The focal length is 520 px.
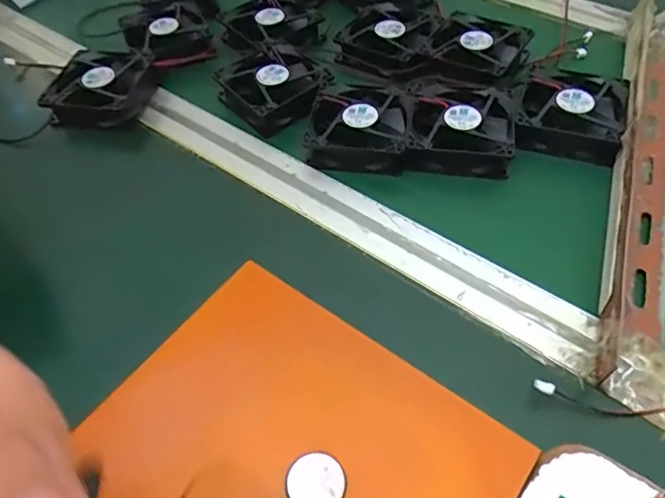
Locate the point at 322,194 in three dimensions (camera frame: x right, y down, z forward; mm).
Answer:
(-7, -42, 400)

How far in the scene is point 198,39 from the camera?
20.08 inches

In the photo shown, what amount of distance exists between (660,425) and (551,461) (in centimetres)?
7.0

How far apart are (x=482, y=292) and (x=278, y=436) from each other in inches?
6.25

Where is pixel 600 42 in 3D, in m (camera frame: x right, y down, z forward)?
(0.253, -0.195, 0.493)

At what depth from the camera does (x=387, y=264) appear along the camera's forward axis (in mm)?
362

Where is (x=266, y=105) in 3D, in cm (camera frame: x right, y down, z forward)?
(-5.4, -11.8, 43.1)

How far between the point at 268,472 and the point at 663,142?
1.249ft

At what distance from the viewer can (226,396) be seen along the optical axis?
0.937 ft

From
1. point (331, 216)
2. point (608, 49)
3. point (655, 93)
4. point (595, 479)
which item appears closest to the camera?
point (595, 479)

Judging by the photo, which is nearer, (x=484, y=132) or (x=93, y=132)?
(x=484, y=132)

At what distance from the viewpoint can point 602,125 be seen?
40.7 centimetres

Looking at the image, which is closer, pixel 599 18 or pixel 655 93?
pixel 655 93

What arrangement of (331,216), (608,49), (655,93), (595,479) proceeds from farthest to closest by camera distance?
1. (608,49)
2. (655,93)
3. (331,216)
4. (595,479)

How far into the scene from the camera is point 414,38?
489 millimetres

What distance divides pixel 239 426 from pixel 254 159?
0.732 feet

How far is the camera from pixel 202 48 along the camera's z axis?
515 millimetres

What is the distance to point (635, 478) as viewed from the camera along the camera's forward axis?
25.2 cm

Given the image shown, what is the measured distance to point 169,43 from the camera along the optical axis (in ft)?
1.646

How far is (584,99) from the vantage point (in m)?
0.411

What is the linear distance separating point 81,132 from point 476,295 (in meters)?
0.363

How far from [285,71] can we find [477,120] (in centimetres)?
17.2
